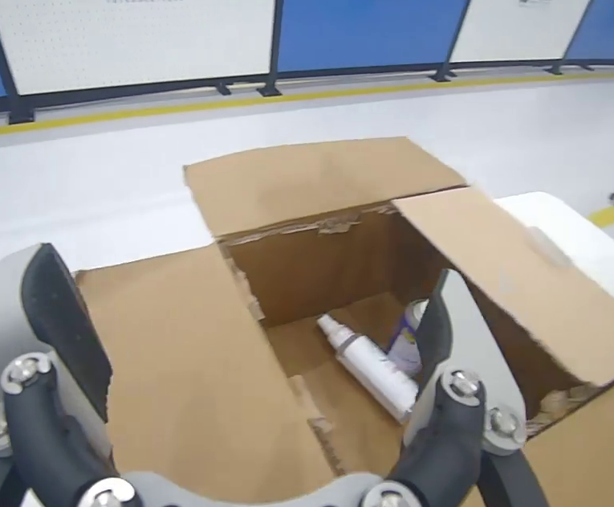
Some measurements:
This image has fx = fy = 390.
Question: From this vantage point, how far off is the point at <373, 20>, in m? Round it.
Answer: 2.5

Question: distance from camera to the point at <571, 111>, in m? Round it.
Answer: 2.9

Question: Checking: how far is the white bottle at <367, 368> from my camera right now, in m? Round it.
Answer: 0.4

